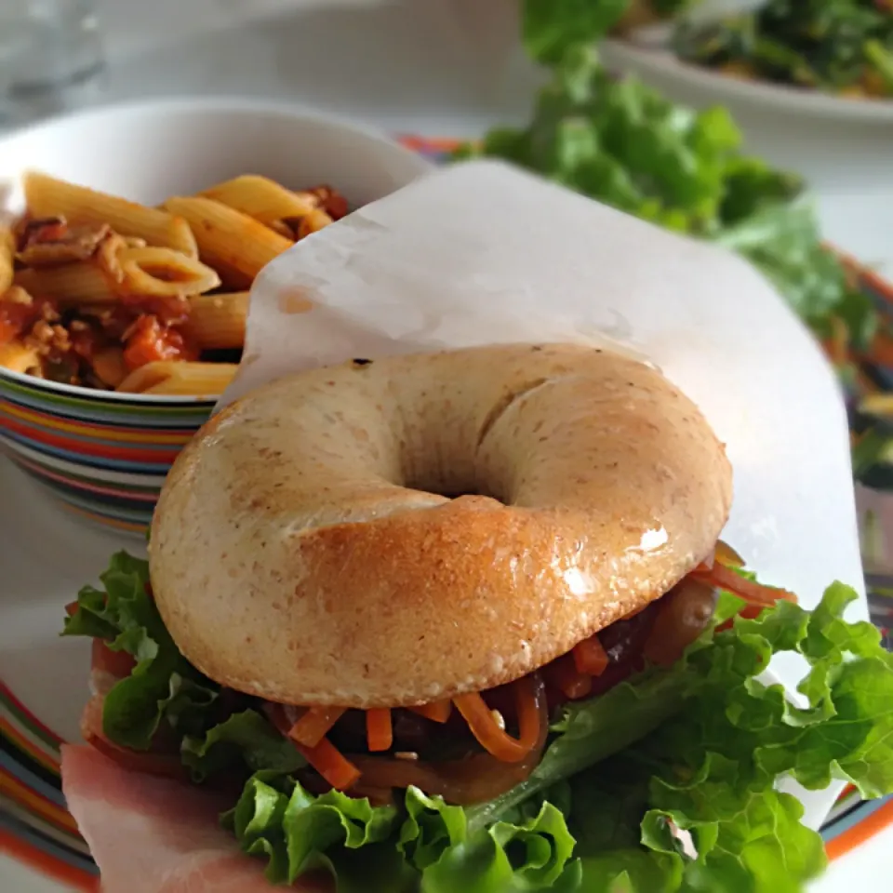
<question>Tell me which of the diced tomato piece located at x=155, y=343 and the curly lettuce leaf located at x=168, y=684 sits nearer to the lens.</question>
<answer>That's the curly lettuce leaf.</answer>
<question>distance camera the bagel top half</question>
<answer>It's about 10.9 inches away.</answer>
<question>Please compare the penne pasta located at x=106, y=212 and the shredded carrot located at x=744, y=586 and say which is nearer to the camera.</question>
<answer>I'd say the shredded carrot.</answer>
<question>Which is farther out, point x=30, y=567 or point x=656, y=677?</question>
<answer>That's point x=30, y=567.</answer>
<question>At what distance from the camera does the paper wrapper appear?</question>
<answer>Estimated at 13.4 inches.</answer>
<question>In this picture, how far from the camera is point x=313, y=366?</question>
<answer>13.3 inches, roughly.</answer>
<question>Where along the depth axis is point x=735, y=686, counting from the camera?</question>
<answer>Around 11.6 inches.</answer>
